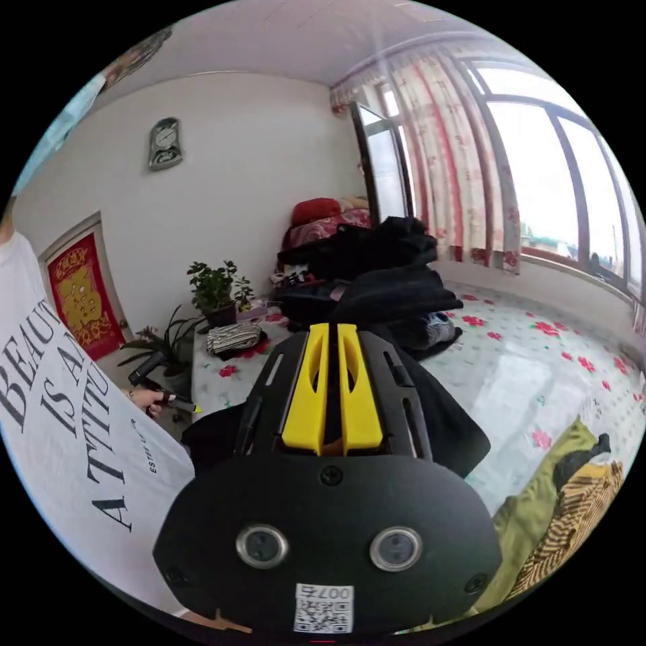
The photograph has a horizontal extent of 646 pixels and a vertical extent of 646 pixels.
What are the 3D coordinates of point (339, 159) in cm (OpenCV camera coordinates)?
(17.0, -189.1, 159.8)

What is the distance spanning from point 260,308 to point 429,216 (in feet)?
5.429

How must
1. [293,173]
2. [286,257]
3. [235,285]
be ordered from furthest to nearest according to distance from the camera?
[293,173], [235,285], [286,257]

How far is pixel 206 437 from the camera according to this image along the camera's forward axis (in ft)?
1.423

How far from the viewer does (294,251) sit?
768mm

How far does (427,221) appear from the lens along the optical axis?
53.93 inches

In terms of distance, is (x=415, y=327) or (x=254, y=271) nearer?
(x=415, y=327)

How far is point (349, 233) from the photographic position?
0.610 meters

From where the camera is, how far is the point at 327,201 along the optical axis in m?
1.406

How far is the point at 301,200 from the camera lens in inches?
63.11

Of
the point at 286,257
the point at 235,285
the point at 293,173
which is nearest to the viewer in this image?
the point at 286,257

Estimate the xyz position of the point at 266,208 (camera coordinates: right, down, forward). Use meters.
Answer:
(-0.526, -1.104, 1.479)

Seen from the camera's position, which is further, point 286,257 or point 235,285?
point 235,285

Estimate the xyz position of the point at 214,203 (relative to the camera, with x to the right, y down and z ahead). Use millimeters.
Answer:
(-929, -1072, 1237)

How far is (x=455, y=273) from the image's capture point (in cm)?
137.5

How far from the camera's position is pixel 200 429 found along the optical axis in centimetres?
45.9

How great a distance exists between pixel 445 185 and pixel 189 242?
2.204 m

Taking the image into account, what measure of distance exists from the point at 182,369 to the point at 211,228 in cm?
123.3

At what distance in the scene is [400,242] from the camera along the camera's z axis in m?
0.474

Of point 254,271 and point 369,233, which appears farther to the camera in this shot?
point 254,271

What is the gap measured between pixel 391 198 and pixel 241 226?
1489 mm

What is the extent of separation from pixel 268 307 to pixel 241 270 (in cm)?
47.6

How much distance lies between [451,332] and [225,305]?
1.208 m
